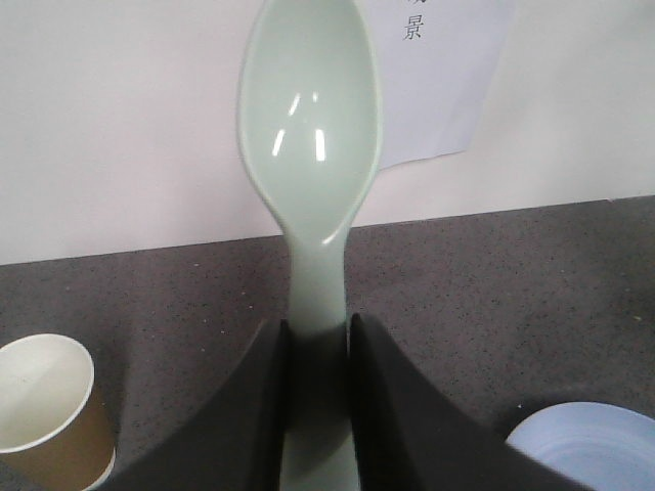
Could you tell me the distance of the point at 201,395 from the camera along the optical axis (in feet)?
1.624

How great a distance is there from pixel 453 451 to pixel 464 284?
0.562 meters

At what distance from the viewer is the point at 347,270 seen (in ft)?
2.019

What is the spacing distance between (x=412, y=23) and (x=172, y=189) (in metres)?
0.317

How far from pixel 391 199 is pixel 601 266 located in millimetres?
269

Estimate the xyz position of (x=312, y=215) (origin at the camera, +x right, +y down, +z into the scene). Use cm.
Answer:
(0.0, -0.2, 11.9)

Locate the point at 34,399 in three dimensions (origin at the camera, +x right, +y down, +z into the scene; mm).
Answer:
(-225, 141, 411)

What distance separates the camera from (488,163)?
634 millimetres

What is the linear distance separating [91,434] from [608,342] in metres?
0.516

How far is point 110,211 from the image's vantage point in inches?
23.45

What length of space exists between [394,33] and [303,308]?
1.394 feet

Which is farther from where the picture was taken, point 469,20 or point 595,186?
point 595,186

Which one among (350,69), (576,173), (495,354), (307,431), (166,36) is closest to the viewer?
(307,431)

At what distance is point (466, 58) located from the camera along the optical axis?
0.518 m

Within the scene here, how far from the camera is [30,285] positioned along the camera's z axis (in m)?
0.587

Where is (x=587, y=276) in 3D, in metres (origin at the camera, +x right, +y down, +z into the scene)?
(0.331, 0.064, 0.618)

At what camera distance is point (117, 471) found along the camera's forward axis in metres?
0.442

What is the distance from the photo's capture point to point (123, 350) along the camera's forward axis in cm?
52.8

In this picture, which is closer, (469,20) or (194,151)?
(469,20)

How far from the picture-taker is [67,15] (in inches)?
17.46

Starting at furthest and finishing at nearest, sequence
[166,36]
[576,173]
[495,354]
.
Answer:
[576,173] > [495,354] > [166,36]

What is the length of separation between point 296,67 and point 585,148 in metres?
0.622

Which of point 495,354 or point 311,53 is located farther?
point 495,354
